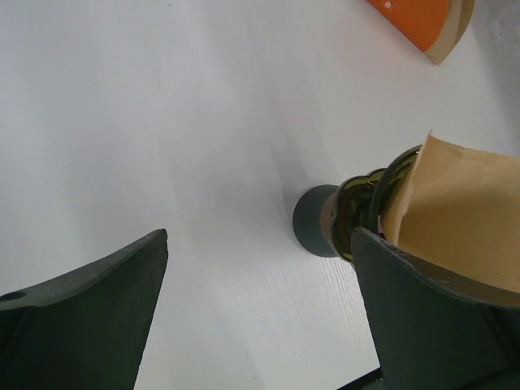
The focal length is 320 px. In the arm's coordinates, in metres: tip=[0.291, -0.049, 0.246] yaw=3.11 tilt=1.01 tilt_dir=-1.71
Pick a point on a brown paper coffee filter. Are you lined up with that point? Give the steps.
Brown paper coffee filter: pixel (452, 214)
Going straight down, the gripper lands at: (229, 234)
Error right in the picture ≈ 0.140 m
Error up in the picture ≈ 0.012 m
Picture right, in the arm's axes = (cos(yaw), sin(yaw)) = (cos(3.11), sin(3.11)) = (-1.000, 0.032)
Picture up, in the arm's axes = (-sin(yaw), cos(yaw)) = (-0.032, -1.000)
Move = error right × picture right + error up × picture up = 0.140 × (-1.000, 0.032) + 0.012 × (-0.032, -1.000) = (-0.140, -0.008) m
New position = tip + move = (0.291, -0.049) + (-0.140, -0.008) = (0.151, -0.057) m
Length of the move = √((-0.140)² + (-0.008)²) = 0.140 m
Lined up (within 0.02 m)? 0.140 ≥ 0.02, so no
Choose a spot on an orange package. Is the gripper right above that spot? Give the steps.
Orange package: pixel (434, 24)
Going straight down, the gripper lands at: (229, 234)
Error right in the picture ≈ 0.254 m
Error up in the picture ≈ 0.263 m
Picture right, in the arm's axes = (cos(yaw), sin(yaw)) = (cos(3.11), sin(3.11)) = (-1.000, 0.032)
Picture up, in the arm's axes = (-sin(yaw), cos(yaw)) = (-0.032, -1.000)
Move = error right × picture right + error up × picture up = 0.254 × (-1.000, 0.032) + 0.263 × (-0.032, -1.000) = (-0.262, -0.255) m
New position = tip + move = (0.291, -0.049) + (-0.262, -0.255) = (0.029, -0.304) m
Length of the move = √((-0.262)² + (-0.255)²) = 0.366 m
Lined up (within 0.02 m)? 0.366 ≥ 0.02, so no
